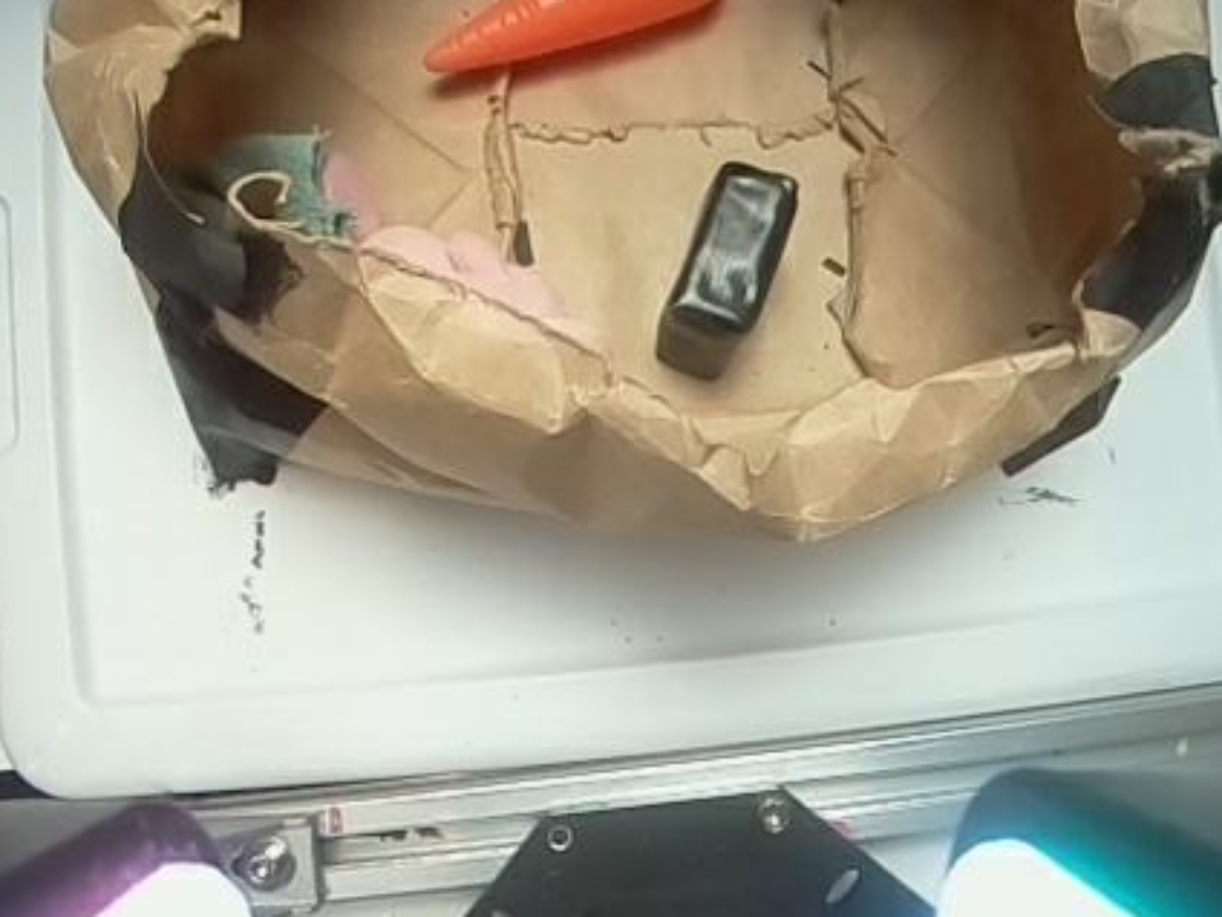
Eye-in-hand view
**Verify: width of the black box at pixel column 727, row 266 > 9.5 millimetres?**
Yes

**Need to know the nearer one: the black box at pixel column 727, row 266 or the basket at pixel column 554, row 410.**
The basket

